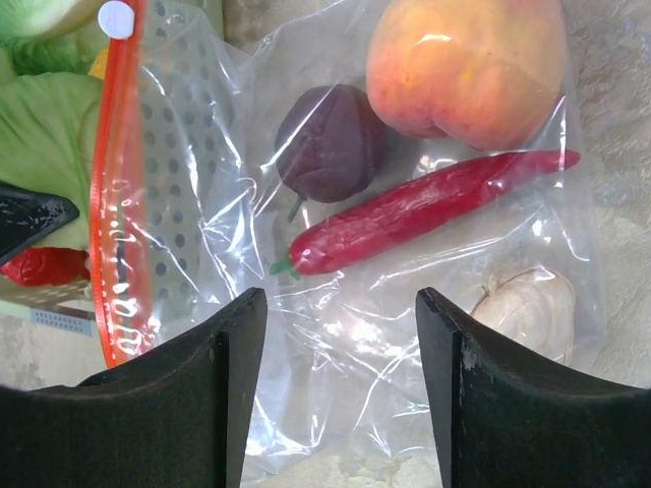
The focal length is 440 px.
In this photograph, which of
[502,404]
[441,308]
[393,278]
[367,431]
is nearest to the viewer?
[502,404]

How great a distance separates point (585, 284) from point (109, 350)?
0.710 ft

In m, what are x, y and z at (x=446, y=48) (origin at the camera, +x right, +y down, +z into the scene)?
(0.043, -0.070, 0.155)

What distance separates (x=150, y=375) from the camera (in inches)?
3.02

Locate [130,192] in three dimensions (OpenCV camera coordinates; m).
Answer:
(-0.083, -0.022, 0.192)

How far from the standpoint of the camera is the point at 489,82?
15.4 centimetres

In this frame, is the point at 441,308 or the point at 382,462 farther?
the point at 382,462

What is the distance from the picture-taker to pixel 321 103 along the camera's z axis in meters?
0.207

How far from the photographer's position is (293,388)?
305 mm

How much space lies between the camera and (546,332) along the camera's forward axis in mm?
190

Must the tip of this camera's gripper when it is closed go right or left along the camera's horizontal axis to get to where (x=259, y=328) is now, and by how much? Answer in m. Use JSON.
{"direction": "left", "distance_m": 0.025}

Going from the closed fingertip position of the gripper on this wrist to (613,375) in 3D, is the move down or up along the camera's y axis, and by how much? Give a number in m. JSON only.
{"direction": "down", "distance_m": 0.043}

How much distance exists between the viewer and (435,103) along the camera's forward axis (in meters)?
0.162

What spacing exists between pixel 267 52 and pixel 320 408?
23.7 cm

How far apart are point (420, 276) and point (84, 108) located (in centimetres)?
23.2

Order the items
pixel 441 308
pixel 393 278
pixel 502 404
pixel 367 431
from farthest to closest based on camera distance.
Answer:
pixel 367 431 → pixel 393 278 → pixel 441 308 → pixel 502 404

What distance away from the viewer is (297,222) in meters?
0.266

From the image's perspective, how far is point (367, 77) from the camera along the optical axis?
18.2 centimetres

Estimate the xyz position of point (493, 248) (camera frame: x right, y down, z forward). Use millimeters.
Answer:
(86, 2, 220)

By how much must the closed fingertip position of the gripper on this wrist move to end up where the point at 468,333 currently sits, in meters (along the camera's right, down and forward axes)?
(0.027, 0.003, -0.051)

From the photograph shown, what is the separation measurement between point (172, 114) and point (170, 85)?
0.043 ft

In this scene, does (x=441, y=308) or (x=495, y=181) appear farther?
(x=495, y=181)

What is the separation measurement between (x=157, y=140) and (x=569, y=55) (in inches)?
7.46

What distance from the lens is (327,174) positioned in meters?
0.213

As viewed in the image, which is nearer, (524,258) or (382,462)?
(524,258)

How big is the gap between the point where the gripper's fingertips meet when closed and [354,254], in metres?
0.086

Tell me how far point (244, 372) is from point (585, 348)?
0.169 metres
